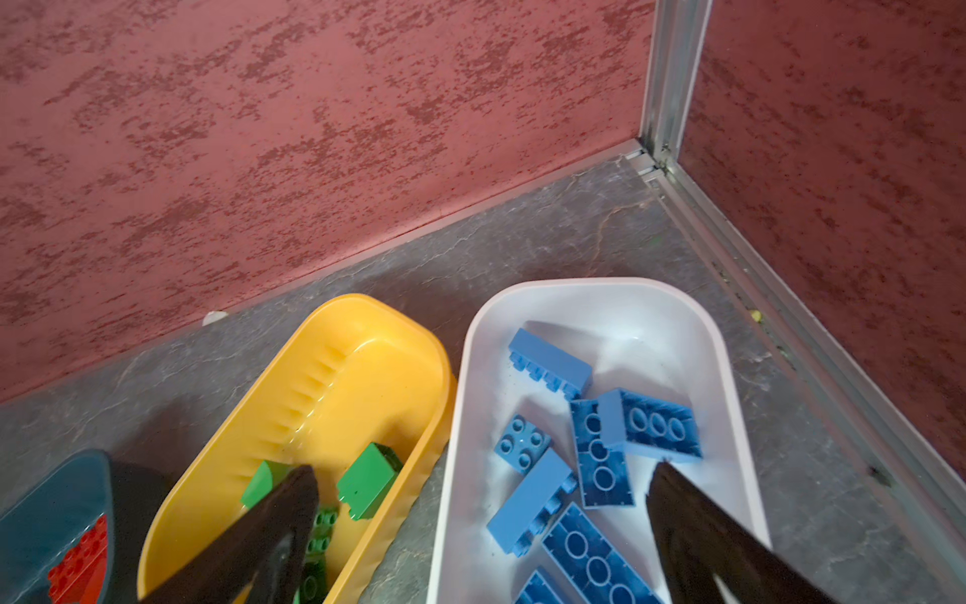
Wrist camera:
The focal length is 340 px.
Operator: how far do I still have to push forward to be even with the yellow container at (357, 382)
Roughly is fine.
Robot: To be level with the yellow container at (357, 382), the gripper must still advance 20 cm.
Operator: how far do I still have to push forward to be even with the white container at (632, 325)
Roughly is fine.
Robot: To be level with the white container at (632, 325), the gripper must still advance 17 cm.
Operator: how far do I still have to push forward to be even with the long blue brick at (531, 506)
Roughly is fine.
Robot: To be level with the long blue brick at (531, 506), the gripper must still advance 7 cm.
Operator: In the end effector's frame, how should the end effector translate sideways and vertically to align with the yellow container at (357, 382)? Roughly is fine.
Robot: To line the gripper up with the yellow container at (357, 382) in its own frame, it should move 11 cm to the left and 14 cm down.
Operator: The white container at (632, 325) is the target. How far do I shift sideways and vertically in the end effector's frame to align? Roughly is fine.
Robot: The sideways and vertical offset from the gripper's axis to the white container at (632, 325) is 13 cm to the right and 5 cm down.
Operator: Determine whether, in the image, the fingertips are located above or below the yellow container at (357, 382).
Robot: The fingertips appear below the yellow container at (357, 382) in the image.
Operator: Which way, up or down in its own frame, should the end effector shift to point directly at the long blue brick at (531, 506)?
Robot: In the gripper frame, pointing straight at the long blue brick at (531, 506) requires the gripper to move down.
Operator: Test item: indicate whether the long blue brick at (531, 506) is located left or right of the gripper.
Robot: Relative to my fingers, the long blue brick at (531, 506) is on my right.
